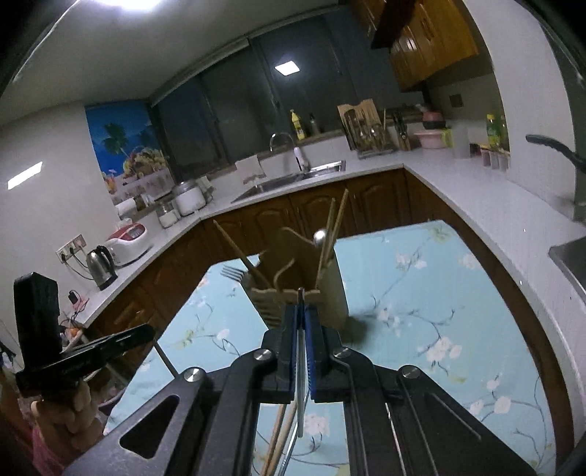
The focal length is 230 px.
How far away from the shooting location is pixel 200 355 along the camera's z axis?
41.0 cm

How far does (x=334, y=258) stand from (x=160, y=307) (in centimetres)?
119.9

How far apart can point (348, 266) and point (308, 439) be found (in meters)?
0.39

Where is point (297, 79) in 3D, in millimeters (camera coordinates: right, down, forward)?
(2, -1476, 1529)

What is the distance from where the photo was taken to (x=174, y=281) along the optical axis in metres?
1.25

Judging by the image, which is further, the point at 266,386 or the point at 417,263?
the point at 417,263

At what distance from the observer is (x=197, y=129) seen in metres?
1.91

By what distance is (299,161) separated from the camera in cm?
161.2

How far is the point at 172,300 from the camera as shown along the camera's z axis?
1.20m

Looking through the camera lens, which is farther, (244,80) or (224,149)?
(224,149)

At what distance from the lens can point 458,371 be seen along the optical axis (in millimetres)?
215

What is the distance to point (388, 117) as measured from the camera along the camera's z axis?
4.346 feet

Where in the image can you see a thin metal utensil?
[300, 366]

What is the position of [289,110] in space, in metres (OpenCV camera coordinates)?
(-0.065, -1.214, 1.679)

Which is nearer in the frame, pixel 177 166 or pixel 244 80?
pixel 244 80

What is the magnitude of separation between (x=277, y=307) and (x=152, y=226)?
1.83 meters

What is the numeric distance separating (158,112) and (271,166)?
1622 mm

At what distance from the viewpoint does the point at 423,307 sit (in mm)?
340
